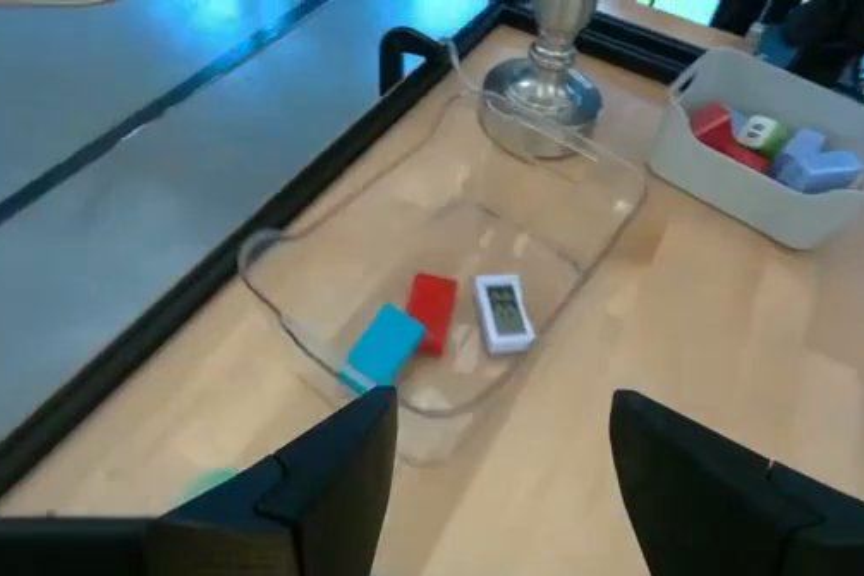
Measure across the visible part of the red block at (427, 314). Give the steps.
Actual size ≈ 3.2 cm
Edges: (408, 311), (450, 319)
Apparent size = √((450 - 408)² + (319 - 311)²) = 43 px
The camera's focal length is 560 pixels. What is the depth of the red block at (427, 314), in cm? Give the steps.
Distance = focal length × actual size / apparent size = 560 × 3.2 / 43 = 41.7 cm
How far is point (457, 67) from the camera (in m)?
0.606
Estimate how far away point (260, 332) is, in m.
0.419
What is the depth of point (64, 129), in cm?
175.5
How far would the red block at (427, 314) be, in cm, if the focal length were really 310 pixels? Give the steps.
Distance = focal length × actual size / apparent size = 310 × 3.2 / 43 = 23.1 cm
